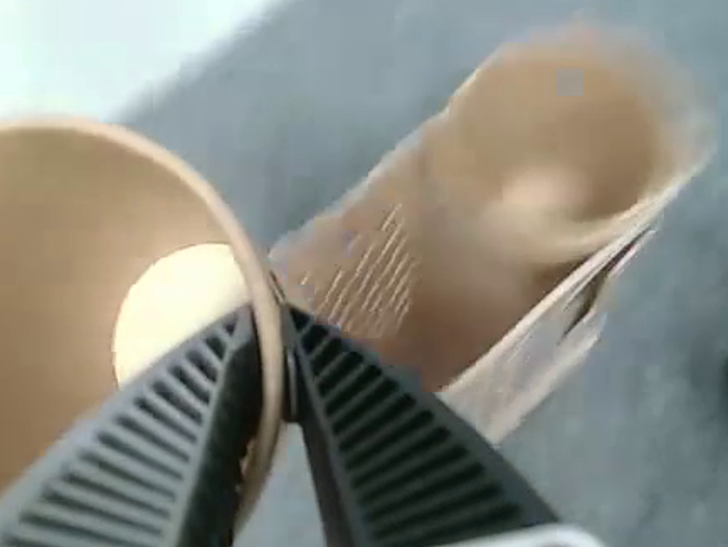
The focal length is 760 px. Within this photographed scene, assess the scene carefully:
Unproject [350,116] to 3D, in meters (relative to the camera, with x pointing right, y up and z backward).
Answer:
(-0.007, 0.088, -0.427)

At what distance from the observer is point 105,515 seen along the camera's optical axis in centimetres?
8.6

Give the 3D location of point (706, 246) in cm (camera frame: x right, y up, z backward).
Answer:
(17.2, 1.4, -39.4)

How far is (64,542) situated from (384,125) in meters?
0.363

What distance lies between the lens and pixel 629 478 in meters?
0.354

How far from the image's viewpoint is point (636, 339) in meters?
0.377

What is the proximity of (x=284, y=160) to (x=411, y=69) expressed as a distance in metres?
0.092

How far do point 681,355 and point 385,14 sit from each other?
0.249 meters

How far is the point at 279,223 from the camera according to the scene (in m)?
0.403

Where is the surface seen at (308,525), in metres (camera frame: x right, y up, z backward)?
(-0.025, -0.112, -0.349)

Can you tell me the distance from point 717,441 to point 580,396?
0.201 ft

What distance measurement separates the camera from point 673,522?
1.141ft

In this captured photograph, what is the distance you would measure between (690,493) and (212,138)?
0.965 ft

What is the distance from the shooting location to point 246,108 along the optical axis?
0.430m

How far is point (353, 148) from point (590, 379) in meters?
0.170

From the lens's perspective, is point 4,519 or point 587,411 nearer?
point 4,519

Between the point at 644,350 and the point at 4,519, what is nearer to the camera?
the point at 4,519

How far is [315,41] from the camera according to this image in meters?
0.446

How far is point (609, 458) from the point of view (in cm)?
35.8

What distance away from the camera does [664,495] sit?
35.2 cm
